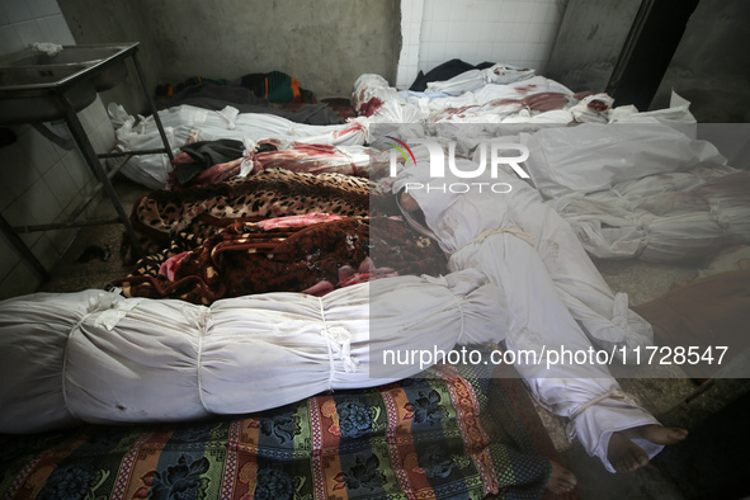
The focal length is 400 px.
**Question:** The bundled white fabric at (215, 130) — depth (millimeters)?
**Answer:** 2674 mm.

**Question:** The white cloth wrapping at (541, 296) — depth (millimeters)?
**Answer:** 1464 mm.

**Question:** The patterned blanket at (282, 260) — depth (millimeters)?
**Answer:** 1561 mm.

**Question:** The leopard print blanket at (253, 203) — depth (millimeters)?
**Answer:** 1876 mm.

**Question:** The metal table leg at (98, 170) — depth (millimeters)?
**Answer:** 1661 mm.

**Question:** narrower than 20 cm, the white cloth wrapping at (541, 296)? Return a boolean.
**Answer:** False

